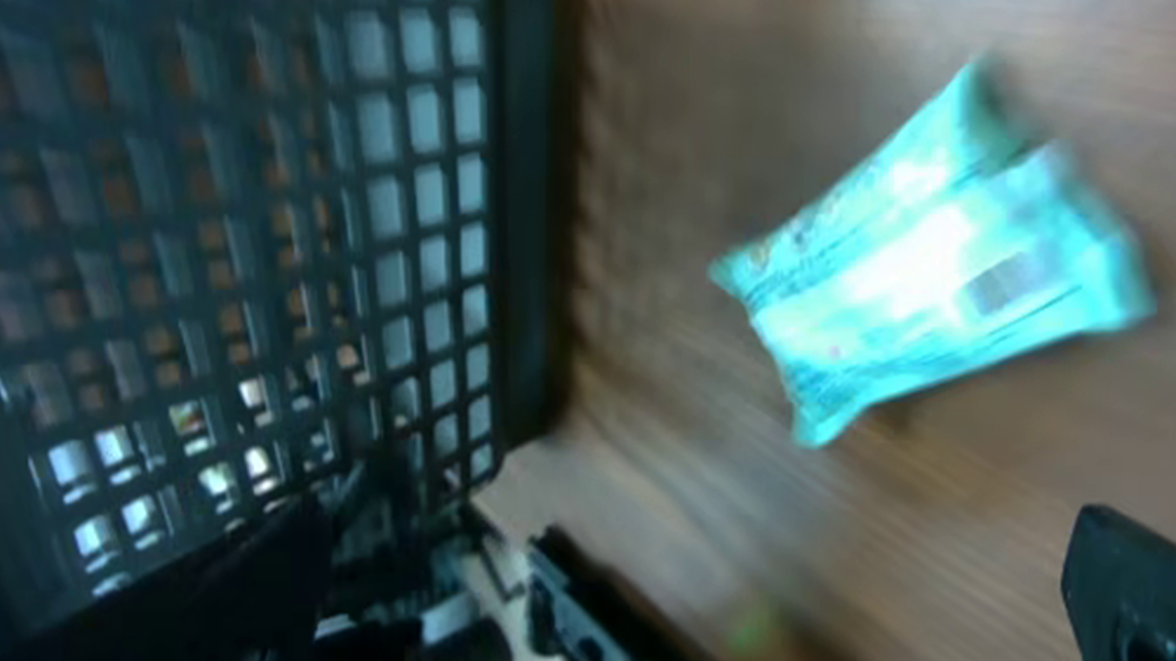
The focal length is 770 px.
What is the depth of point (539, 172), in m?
0.40
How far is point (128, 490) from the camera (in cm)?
29.4
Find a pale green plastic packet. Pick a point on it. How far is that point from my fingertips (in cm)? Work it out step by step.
Where the fingertips would meet: at (697, 538), depth ≈ 9.5 cm
Pale green plastic packet: at (958, 259), depth ≈ 21.8 cm
Ahead = object depth − fingertip depth = 21.8 − 9.5 = 12.3 cm
Right of the fingertips ≈ 7.5 cm
Down from the fingertips ≈ -3.4 cm
Distance = √(ahead² + right² + down²) = √(12.3² + 7.5² + (-3.4)²) = 14.8 cm
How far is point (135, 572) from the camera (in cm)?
30.5
